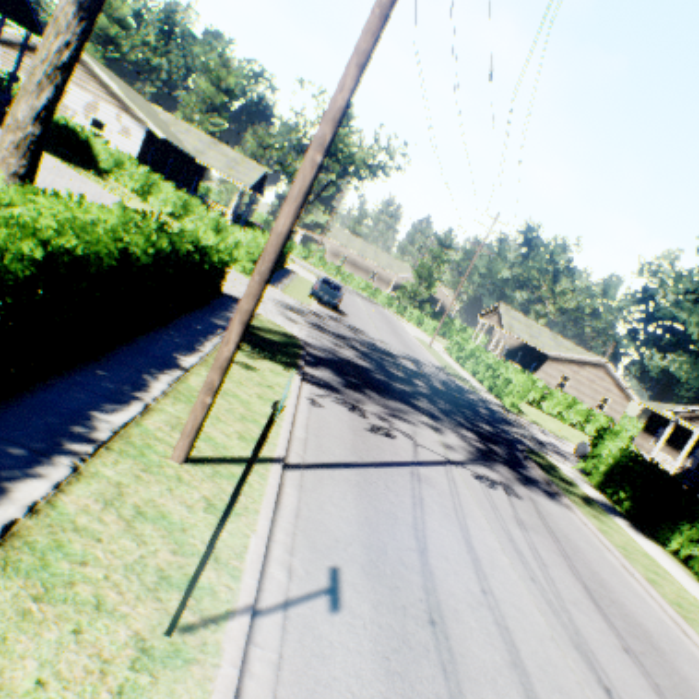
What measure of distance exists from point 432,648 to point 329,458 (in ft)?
16.7

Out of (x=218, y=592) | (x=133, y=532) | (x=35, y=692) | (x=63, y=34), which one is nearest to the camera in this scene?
(x=35, y=692)

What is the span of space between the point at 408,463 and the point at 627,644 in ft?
19.3

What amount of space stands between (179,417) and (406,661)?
5144 mm

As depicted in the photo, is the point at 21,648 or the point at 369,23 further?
the point at 369,23

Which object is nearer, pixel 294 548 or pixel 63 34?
pixel 294 548

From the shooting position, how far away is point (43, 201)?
912 centimetres

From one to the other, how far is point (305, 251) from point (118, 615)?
8014 cm

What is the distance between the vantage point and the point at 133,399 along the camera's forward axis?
9.17m

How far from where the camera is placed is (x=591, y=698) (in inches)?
256

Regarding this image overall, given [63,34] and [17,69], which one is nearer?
[63,34]

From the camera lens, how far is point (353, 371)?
21045mm

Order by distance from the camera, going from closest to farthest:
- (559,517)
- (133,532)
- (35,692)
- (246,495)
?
(35,692) < (133,532) < (246,495) < (559,517)

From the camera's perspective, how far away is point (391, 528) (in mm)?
8992

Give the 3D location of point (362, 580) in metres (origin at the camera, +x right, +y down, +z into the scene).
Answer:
(0.17, 2.88, 7.02)

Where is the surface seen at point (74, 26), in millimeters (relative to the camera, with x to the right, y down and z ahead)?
(-4455, -5242, 11694)

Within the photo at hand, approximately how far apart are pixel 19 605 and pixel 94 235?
598cm

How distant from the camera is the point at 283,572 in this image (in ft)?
21.2

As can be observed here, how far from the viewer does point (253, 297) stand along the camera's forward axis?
742 cm

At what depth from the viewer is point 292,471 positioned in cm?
951

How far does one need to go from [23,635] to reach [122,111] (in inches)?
1713

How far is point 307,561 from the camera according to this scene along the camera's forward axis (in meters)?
6.91

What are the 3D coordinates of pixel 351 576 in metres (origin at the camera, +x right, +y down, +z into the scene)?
(0.03, 2.82, 7.00)
